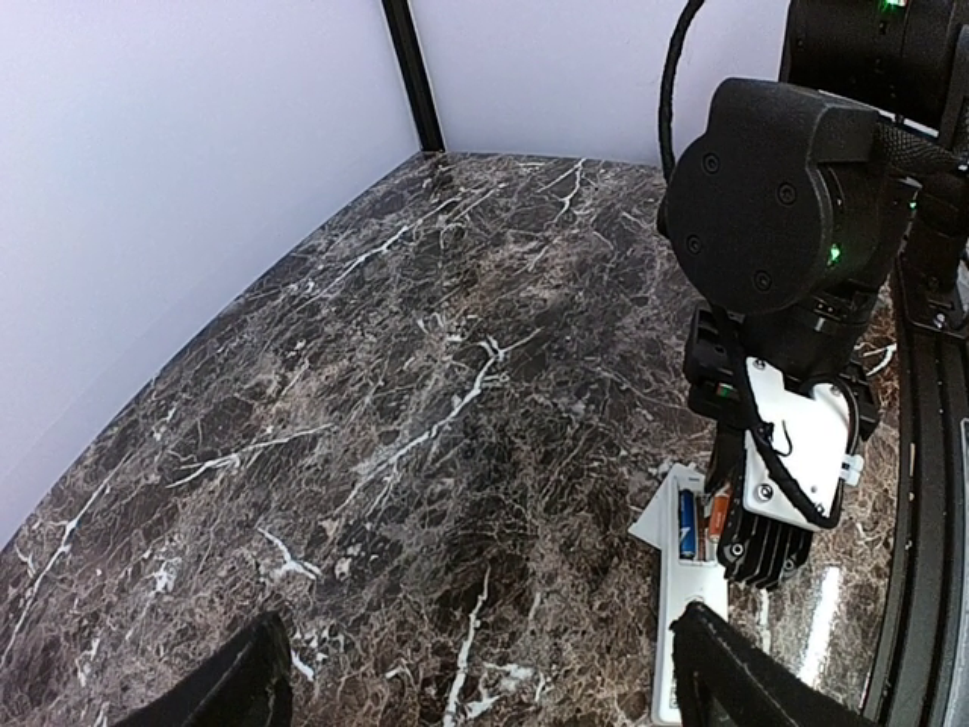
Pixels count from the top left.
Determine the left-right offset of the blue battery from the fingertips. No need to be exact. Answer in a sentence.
To line the gripper up with the blue battery, it needs to move 122 mm right.
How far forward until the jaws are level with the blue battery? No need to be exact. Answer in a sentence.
The fingertips would come level with the blue battery after a forward move of 158 mm.
